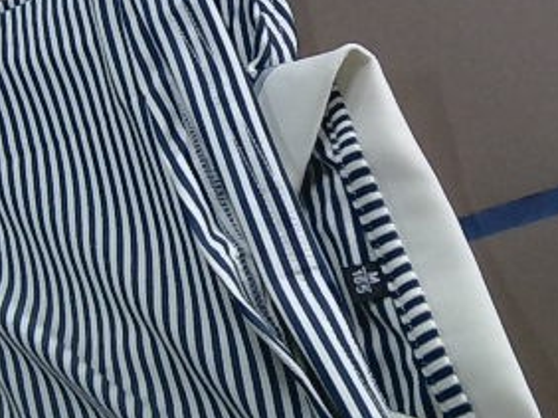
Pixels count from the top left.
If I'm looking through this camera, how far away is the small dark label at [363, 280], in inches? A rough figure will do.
13 in
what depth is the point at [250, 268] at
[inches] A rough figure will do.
13 in
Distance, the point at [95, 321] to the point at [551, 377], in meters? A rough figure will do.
0.19 m
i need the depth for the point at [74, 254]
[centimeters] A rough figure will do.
39 cm
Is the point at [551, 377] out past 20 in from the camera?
No
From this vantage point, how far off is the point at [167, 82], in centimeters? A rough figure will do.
39 cm
